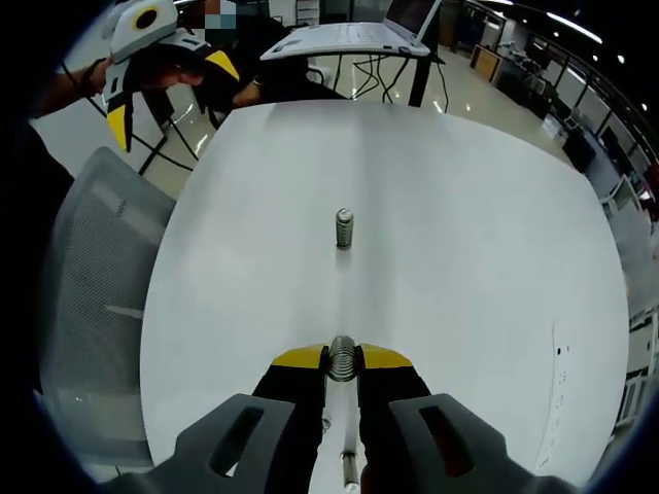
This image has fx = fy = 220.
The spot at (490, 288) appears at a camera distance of 0.211 metres.
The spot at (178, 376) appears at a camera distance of 0.166 metres.
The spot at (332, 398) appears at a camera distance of 0.169 metres.
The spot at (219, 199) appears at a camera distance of 0.262 metres.
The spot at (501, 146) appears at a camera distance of 0.336 metres.
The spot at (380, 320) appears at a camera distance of 0.200 metres.
